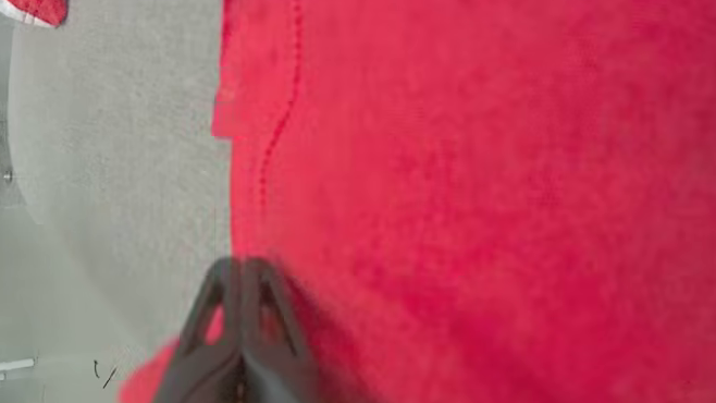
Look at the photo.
Point (197, 37) sits 16.8 centimeters from the camera.
Point (160, 13) lies at a distance from point (122, 232) of about 8.3 centimeters.
Behind point (160, 57), at a greater camera distance, sits point (37, 40), by 9.0 centimeters.
Point (127, 270) has a depth from the camera of 19.3 centimeters.
The camera's distance to point (64, 219) is greater than its distance to point (160, 13) by 5.6 centimeters.
Point (122, 232) sits 19.8 centimeters from the camera.
